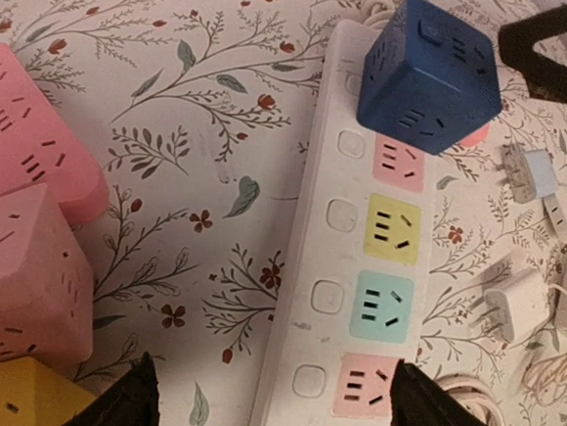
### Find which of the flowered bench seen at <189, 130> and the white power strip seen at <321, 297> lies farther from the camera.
The flowered bench is deeper.

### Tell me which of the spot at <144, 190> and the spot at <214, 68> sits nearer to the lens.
Should be the spot at <144, 190>.

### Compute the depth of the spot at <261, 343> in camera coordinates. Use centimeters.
The camera is 17.2 cm from the spot at <261, 343>.

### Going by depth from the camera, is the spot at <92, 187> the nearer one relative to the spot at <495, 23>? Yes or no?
yes

